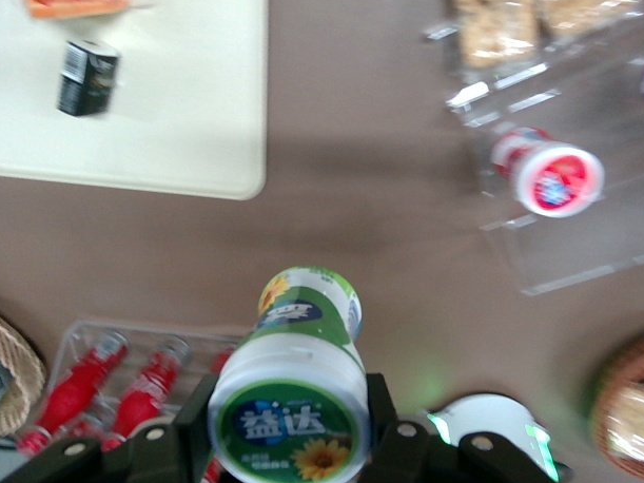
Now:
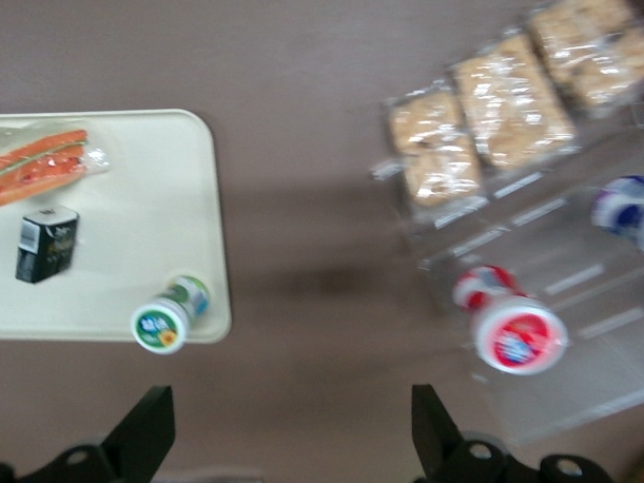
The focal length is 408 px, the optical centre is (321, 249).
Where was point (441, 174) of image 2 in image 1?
[498, 32]
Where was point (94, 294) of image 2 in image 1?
[129, 142]
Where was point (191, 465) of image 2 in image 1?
[208, 323]
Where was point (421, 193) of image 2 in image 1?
[474, 52]
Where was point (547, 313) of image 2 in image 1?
[589, 156]
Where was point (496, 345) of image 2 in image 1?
[536, 186]
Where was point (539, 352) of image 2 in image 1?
[574, 196]
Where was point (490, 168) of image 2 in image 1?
[547, 33]
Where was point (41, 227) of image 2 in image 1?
[87, 54]
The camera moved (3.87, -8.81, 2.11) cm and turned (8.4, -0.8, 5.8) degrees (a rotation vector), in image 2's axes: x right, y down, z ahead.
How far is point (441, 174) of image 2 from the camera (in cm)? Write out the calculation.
Same point in image 1: (498, 32)
Lens distortion: small
With the camera's turn undone = (498, 32) rotated by (-8.4, 0.8, -5.8) degrees = (474, 87)
Shift in y = 87 − 174 = -87 px
Pixels from centre = 87 − 249 = -162 px
Depth = (focal length × move down − pixels from centre × move ahead) / shift = (408 × (-8.81) − (-162) × 2.11) / (-87) = (-3594.48 − (-341.82)) / (-87) = -3252.66 / (-87) = 37.4 cm
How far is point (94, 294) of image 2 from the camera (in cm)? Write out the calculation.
Same point in image 1: (129, 142)
Lens distortion: small
With the camera's turn undone = (129, 142) rotated by (-8.4, 0.8, -5.8) degrees = (134, 223)
Shift in y = 223 − 294 = -71 px
Pixels from centre = 223 − 249 = -26 px
Depth = (focal length × move down − pixels from centre × move ahead) / shift = (408 × (-8.81) − (-26) × 2.11) / (-71) = (-3594.48 − (-54.86)) / (-71) = -3539.62 / (-71) = 49.9 cm
